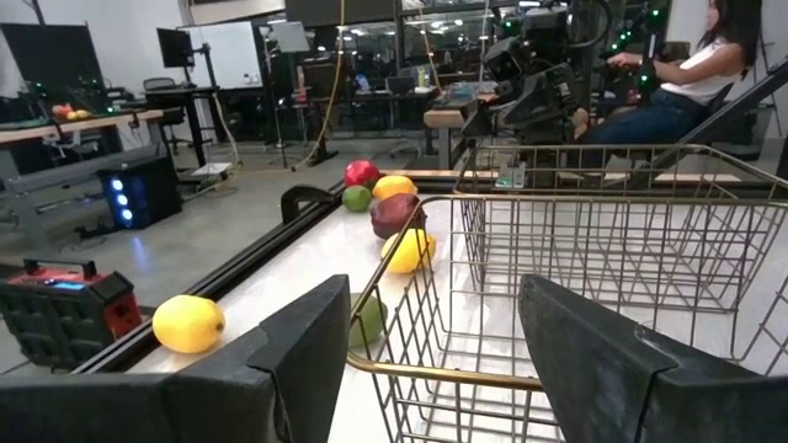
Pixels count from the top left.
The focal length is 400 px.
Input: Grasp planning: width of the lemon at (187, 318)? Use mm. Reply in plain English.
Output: The estimated width of the lemon at (187, 318) is 62 mm.
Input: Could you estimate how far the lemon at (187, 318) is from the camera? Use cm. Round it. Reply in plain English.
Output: From the lens, the lemon at (187, 318) is about 35 cm away.
